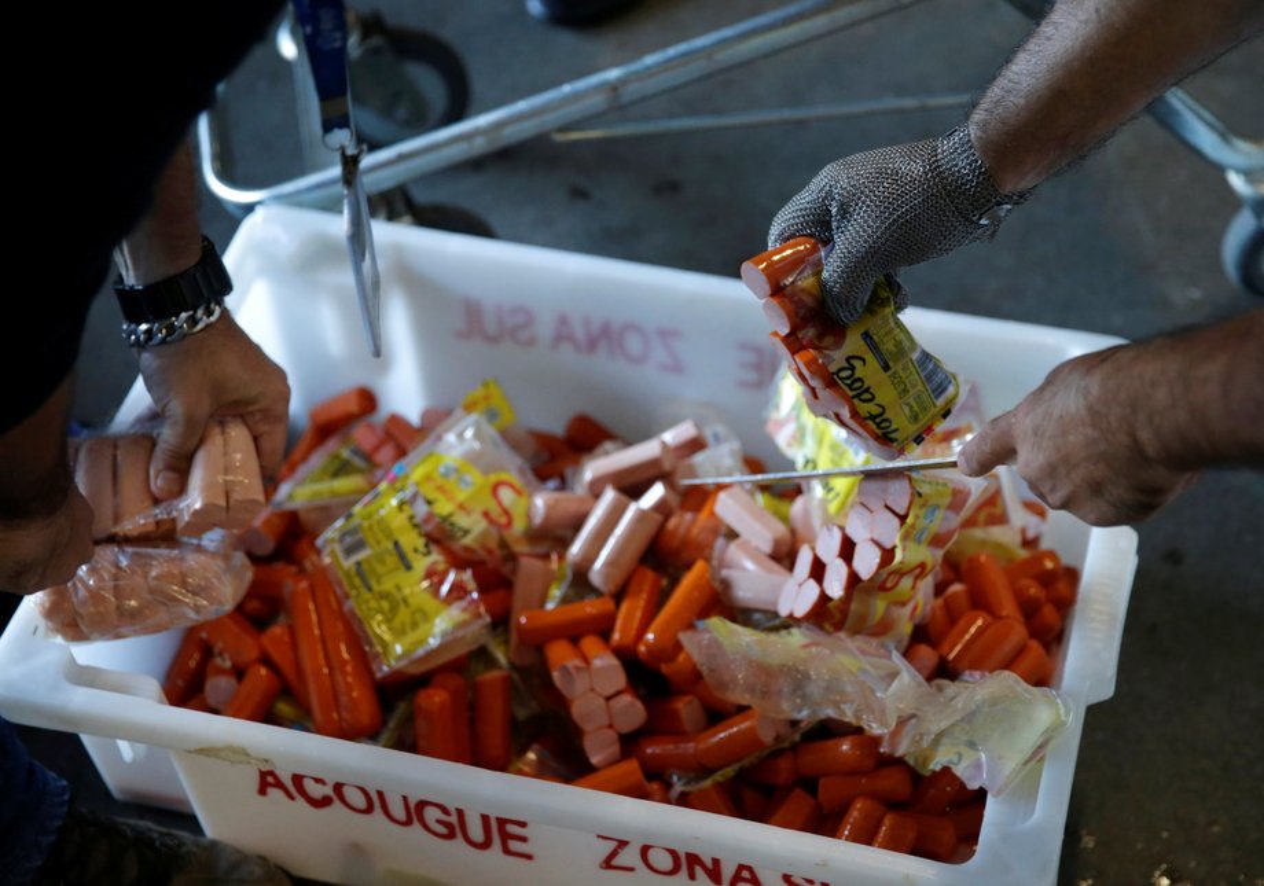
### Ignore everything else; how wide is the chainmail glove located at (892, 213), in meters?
0.10

